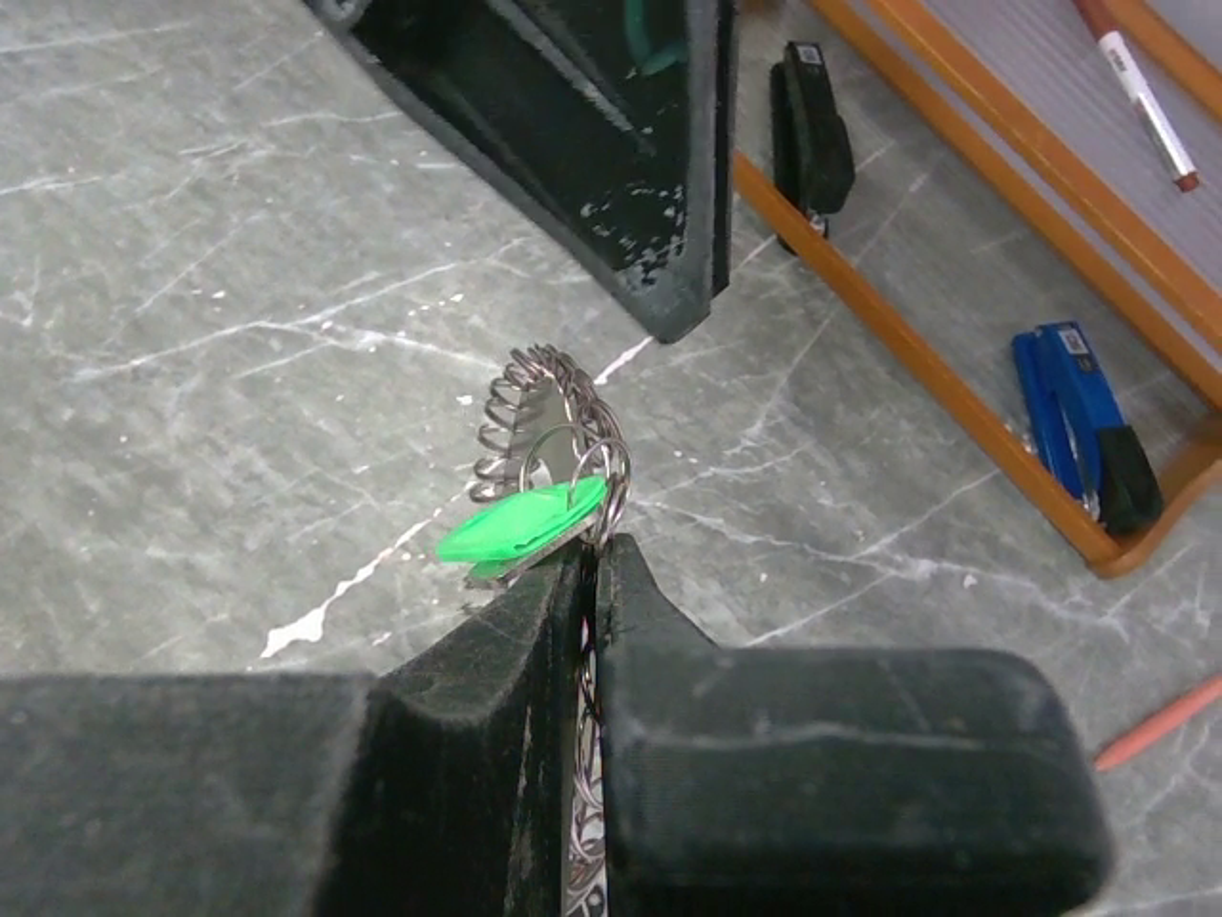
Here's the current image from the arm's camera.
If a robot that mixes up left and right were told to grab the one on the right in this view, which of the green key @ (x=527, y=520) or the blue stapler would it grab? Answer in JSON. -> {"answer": "the green key"}
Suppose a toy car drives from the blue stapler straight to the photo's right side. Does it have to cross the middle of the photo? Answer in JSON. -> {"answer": "no"}
